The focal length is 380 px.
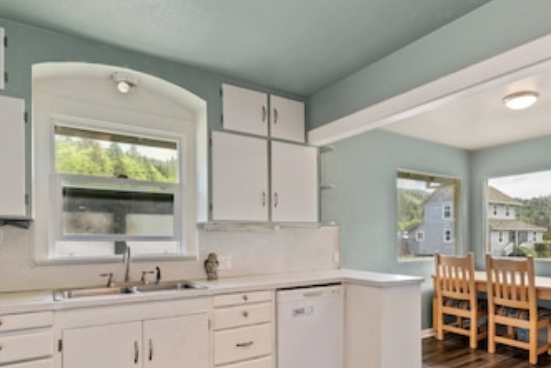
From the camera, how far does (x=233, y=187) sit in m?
3.10

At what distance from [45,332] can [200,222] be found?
4.12 feet

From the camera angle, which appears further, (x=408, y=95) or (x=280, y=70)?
(x=280, y=70)

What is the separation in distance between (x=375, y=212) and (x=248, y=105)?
1858mm

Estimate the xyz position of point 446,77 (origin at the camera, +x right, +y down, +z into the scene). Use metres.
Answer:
(1.04, -0.62, 2.21)

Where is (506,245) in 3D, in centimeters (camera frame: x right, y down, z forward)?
(308, 82, 455)

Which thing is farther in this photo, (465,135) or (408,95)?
(465,135)

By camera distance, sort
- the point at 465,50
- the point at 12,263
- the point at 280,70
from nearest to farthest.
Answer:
the point at 465,50, the point at 12,263, the point at 280,70

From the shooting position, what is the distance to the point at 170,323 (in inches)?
93.0

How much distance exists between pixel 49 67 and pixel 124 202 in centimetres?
96

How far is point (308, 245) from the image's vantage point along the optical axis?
12.0 feet

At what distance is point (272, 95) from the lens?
3.40 metres

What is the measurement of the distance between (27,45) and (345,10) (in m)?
1.88

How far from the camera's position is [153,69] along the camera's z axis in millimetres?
2974

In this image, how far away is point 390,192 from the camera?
14.1 ft

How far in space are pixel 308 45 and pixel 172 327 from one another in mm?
2024

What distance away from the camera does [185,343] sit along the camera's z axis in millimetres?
2384

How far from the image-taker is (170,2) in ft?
7.51

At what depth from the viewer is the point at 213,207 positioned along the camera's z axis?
301cm

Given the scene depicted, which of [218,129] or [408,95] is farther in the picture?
[218,129]

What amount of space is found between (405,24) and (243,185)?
1.64 meters

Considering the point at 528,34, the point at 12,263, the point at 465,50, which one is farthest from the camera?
the point at 12,263

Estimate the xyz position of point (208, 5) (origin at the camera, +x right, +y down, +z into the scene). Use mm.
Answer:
(-326, -953, 2292)
